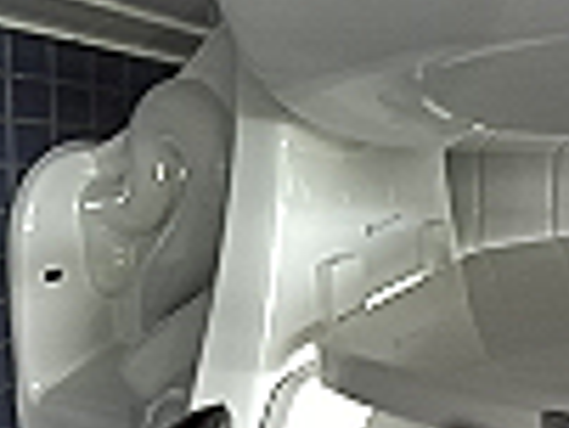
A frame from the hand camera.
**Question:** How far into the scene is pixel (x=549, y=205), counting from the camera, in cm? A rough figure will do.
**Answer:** 56 cm.

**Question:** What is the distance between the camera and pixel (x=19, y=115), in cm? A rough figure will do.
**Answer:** 60 cm.

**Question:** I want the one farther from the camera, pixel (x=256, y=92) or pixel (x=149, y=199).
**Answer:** Pixel (x=149, y=199).

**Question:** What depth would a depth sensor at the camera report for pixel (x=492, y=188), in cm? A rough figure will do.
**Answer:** 59 cm.

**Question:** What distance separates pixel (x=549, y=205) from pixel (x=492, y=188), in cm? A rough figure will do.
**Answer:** 6 cm.

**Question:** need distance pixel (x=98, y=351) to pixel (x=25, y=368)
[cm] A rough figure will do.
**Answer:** 9 cm.

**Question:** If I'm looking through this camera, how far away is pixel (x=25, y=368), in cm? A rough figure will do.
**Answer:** 58 cm.

